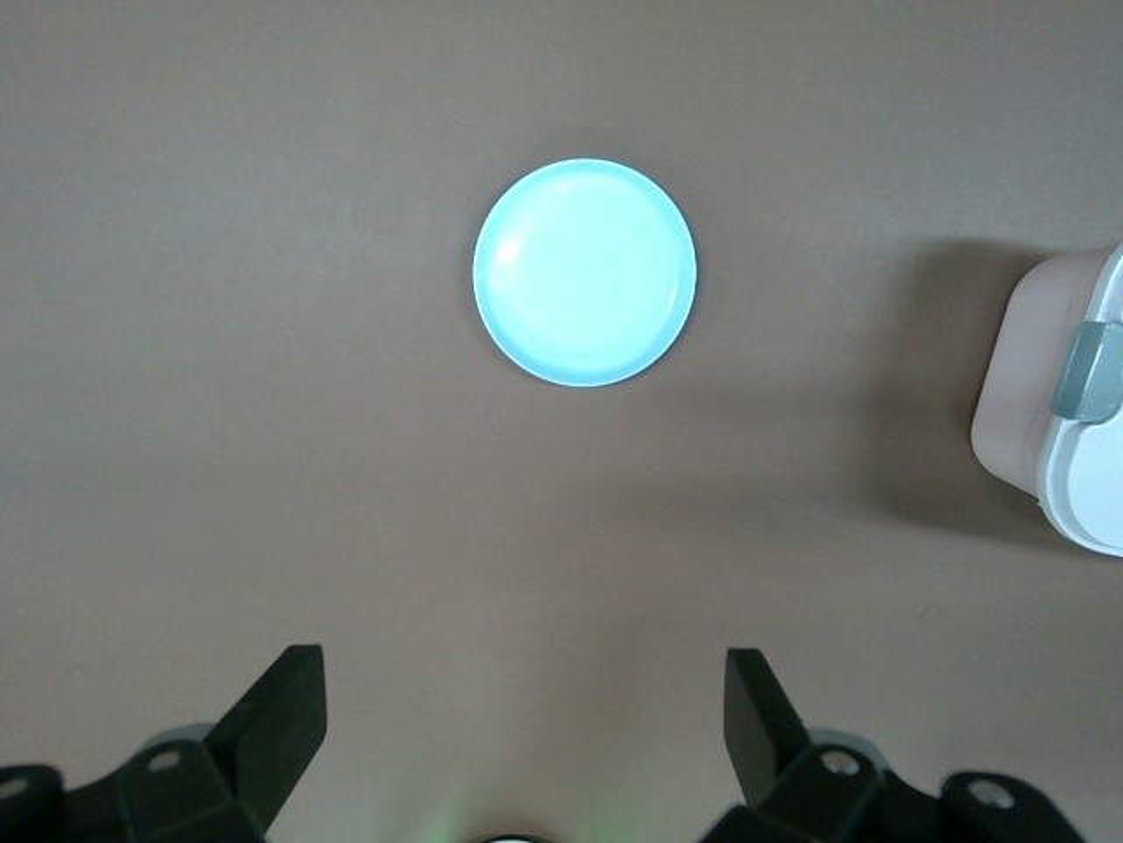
What's the actual width across the light blue plate? Give it in m. Return JSON.

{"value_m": 0.186}

Let me know the depth of the light blue plate. Give it in m. Return JSON.

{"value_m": 0.579}

